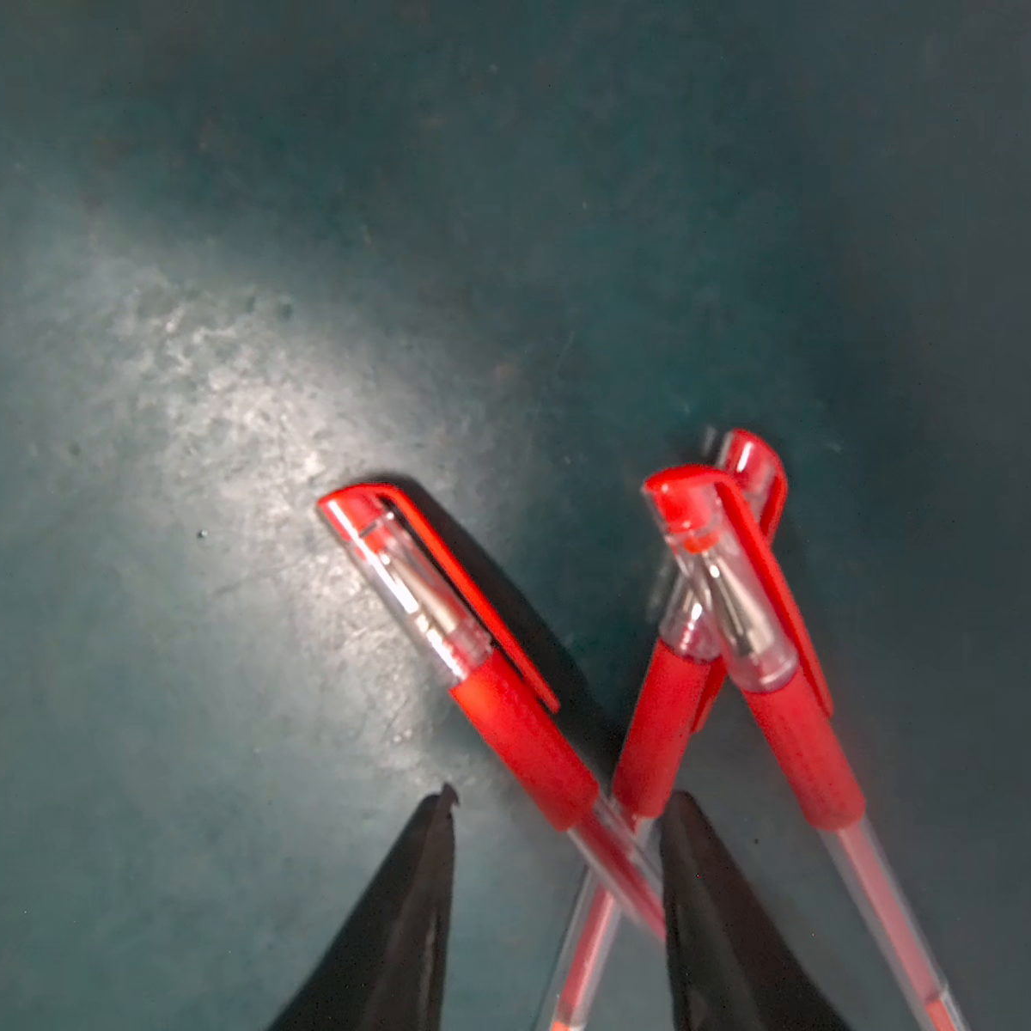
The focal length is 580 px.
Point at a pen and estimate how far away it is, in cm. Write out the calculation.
Pixel: (410, 567)
Edges: (476, 729), (545, 680)
Size in pixels = √((545 − 476)² + (729 − 680)²) = 85 px
Real size ≈ 1.5 cm
Distance from the camera = focal length × real size / size in pixels = 580 × 1.5 / 85 = 10.2 cm
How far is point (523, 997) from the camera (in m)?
0.123
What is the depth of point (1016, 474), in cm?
10.4
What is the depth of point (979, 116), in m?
0.094
